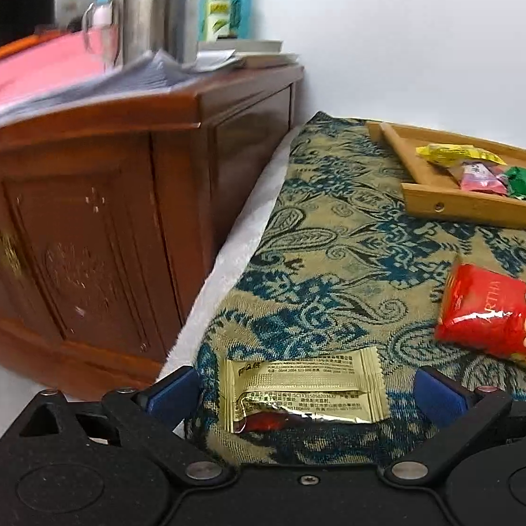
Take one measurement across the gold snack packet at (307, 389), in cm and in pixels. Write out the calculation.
Real size ≈ 7.3 cm
Endpoints: (219, 398), (384, 383)
Size in the image = √((384 - 219)² + (398 - 383)²) = 166 px
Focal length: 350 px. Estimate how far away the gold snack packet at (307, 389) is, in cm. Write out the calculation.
Distance from the camera = focal length × real size / size in the image = 350 × 7.3 / 166 = 15.4 cm
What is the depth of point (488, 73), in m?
0.566
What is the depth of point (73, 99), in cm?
19.9
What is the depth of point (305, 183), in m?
0.344
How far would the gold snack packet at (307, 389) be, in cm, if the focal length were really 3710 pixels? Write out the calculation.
Distance from the camera = focal length × real size / size in the image = 3710 × 7.3 / 166 = 163.2 cm
